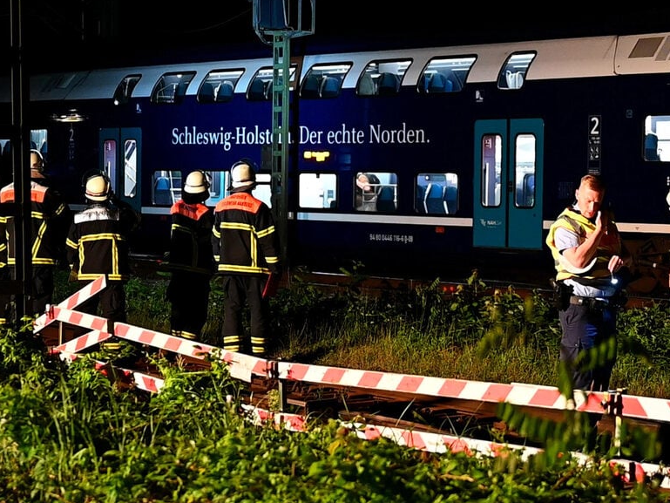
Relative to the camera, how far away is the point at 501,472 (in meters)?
5.50

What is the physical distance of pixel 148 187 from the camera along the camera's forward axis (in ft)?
81.5

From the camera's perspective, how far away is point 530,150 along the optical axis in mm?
19332

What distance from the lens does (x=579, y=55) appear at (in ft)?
62.0

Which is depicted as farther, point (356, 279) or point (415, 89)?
point (415, 89)

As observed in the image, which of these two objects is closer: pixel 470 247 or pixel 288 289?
pixel 288 289

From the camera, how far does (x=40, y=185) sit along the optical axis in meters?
13.6

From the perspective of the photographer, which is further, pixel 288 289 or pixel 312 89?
pixel 312 89

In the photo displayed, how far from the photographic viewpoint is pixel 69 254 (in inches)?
502

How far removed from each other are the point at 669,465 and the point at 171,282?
6.04 metres

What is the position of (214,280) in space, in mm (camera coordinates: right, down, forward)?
(-1663, 398, 18168)

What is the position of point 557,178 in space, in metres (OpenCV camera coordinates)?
(3.22, -1.06, 18.94)

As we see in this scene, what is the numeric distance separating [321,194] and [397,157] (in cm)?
166

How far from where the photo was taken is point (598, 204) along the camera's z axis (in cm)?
883

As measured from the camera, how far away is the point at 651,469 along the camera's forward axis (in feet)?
22.7

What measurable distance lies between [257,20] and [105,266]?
6722 millimetres

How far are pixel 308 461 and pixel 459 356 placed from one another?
7.20 m

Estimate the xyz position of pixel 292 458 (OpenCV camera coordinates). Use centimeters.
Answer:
(-19, 94, 595)

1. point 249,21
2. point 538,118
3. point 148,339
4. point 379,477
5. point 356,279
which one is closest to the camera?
point 379,477

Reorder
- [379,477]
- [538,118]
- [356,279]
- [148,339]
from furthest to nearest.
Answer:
[538,118]
[356,279]
[148,339]
[379,477]

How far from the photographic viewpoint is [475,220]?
19.8 m

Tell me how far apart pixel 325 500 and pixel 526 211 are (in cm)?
1442

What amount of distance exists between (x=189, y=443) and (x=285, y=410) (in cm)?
184
